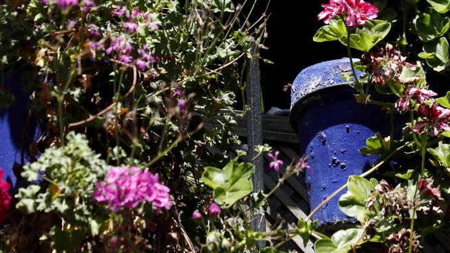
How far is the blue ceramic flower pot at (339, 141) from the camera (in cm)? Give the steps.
Opposite edges: (317, 63), (353, 221)
Real size ≈ 36.4 cm
Size in the image = √((353 - 317)² + (221 - 63)²) = 162 px
Focal length ≈ 1040 px
Distance = focal length · real size / size in the image = 1040 · 36.4 / 162 = 233.7 cm
